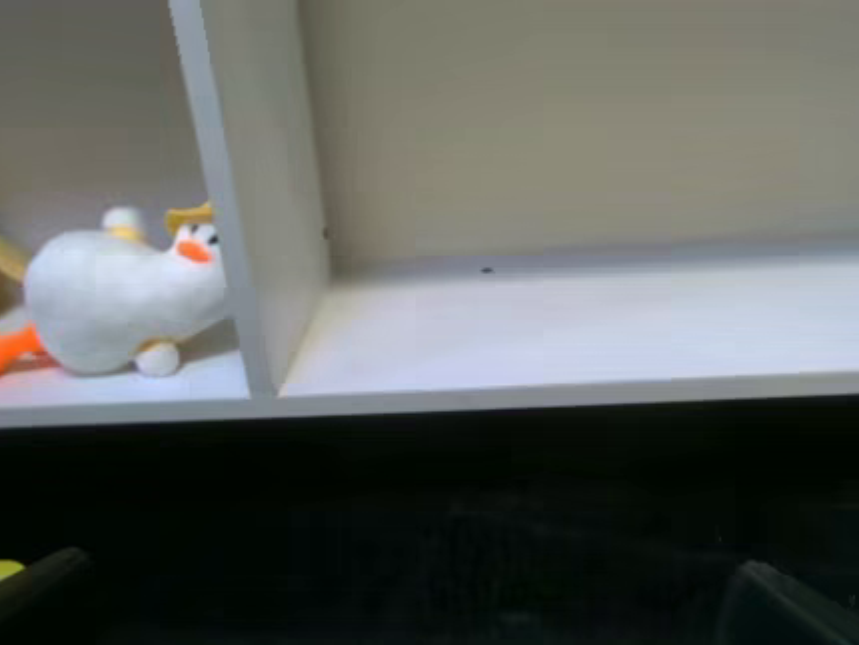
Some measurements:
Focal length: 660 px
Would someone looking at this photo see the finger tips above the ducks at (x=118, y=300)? No.
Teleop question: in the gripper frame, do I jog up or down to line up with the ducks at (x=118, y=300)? You'd move down.
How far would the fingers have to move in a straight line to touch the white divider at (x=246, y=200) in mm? It's 236 millimeters.
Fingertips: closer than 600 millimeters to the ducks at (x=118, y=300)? Yes
